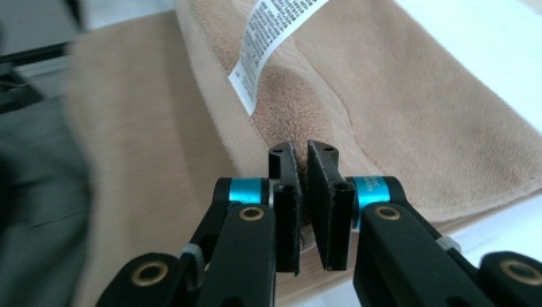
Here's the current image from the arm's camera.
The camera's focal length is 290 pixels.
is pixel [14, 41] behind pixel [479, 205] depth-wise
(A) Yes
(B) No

A

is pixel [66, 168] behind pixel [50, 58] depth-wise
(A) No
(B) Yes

A

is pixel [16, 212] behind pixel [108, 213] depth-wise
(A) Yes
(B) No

A

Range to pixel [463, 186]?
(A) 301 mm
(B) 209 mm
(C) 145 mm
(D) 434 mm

B

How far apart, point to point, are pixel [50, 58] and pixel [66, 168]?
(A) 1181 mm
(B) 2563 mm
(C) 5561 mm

A

